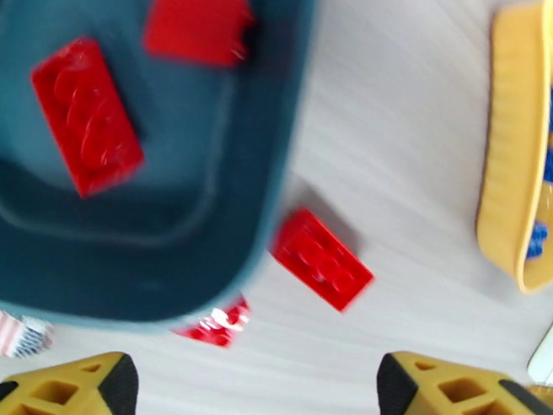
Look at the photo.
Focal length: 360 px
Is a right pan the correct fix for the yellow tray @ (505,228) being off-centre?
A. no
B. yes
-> B.
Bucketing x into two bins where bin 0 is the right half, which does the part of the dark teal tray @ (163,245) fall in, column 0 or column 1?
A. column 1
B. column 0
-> A.
